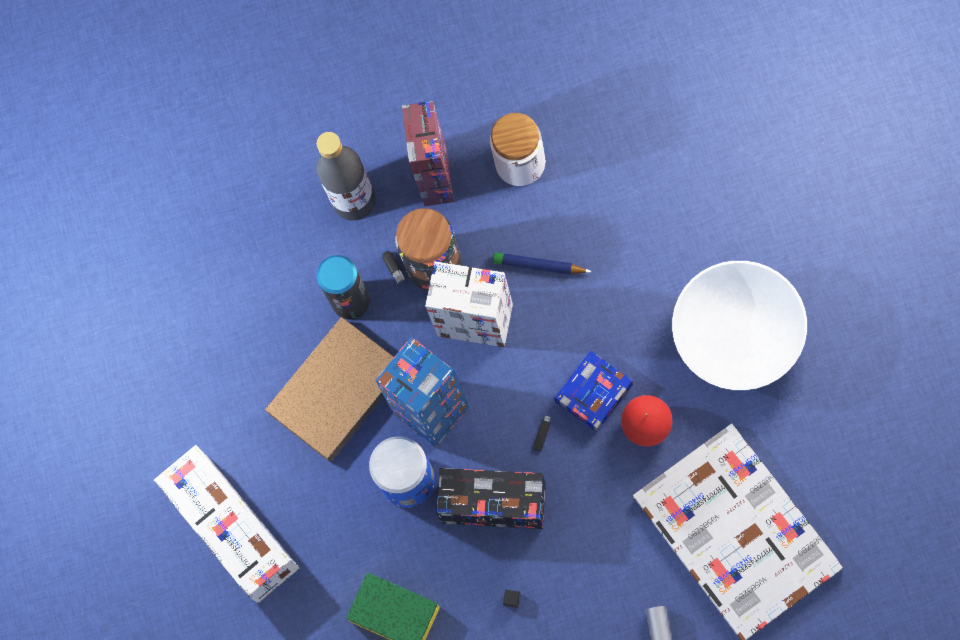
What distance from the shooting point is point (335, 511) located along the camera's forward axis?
287.7 centimetres

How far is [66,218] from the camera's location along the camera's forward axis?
301.8 cm

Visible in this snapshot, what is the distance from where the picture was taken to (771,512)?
110.72 inches

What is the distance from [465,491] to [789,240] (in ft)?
1.833

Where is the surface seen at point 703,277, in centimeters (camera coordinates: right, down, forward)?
(29.5, -5.6, 286.9)

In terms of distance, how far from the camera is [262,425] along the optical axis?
291.6cm

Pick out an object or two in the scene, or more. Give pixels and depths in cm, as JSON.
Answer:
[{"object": "plug", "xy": [393, 266], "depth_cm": 294.5}, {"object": "can", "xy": [402, 471], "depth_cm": 277.0}]

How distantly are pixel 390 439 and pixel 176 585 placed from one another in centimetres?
35.8

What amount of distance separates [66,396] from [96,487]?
135 mm

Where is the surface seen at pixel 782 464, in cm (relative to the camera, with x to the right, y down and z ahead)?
(39.6, 18.9, 284.2)

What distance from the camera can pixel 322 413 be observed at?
9.467 feet

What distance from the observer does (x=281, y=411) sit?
2.891 meters

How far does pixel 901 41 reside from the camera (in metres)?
2.981

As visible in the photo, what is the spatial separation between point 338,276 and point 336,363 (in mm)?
141

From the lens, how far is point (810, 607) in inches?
109.87
